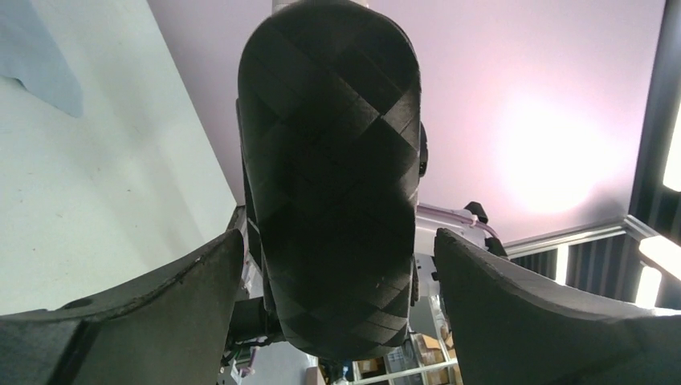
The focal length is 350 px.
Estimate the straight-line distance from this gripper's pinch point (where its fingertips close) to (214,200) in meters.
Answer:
0.54

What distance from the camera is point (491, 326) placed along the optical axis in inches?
3.57

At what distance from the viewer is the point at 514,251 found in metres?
0.94

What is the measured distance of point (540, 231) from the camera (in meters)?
0.93

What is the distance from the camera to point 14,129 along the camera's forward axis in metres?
0.28

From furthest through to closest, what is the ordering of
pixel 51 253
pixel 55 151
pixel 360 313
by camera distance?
pixel 55 151
pixel 51 253
pixel 360 313

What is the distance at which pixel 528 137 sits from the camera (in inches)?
31.12

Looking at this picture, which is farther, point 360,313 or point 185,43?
point 185,43

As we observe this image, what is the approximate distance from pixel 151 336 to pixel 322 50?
85 millimetres

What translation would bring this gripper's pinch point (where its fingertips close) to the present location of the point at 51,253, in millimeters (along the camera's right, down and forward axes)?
(-243, 33, 138)

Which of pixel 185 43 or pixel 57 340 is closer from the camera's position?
pixel 57 340

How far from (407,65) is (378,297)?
0.284 ft

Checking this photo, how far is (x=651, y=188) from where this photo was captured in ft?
7.05

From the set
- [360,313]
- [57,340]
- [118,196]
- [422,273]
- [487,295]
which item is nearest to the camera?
[57,340]

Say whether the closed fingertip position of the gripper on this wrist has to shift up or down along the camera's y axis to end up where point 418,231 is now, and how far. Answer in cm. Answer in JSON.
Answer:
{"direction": "down", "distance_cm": 2.6}

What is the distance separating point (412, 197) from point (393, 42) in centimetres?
5.2

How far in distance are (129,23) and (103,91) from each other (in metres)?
0.16

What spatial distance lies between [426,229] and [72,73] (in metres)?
0.42

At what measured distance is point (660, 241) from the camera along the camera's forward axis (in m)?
0.78

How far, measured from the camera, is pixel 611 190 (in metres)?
0.88

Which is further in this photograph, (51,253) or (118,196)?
(118,196)

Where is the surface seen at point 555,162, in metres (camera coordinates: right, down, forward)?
(0.515, -0.076, 0.828)

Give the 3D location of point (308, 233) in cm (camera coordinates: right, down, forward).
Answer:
(-1.2, 1.4, 12.2)

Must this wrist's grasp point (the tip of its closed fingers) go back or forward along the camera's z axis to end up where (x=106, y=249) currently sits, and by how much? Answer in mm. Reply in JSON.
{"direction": "forward", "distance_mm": 198}

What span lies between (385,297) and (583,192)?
0.95m

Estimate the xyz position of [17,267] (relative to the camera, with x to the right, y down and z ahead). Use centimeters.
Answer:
(-24.5, 5.6, 25.8)

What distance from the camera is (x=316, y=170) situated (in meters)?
0.11
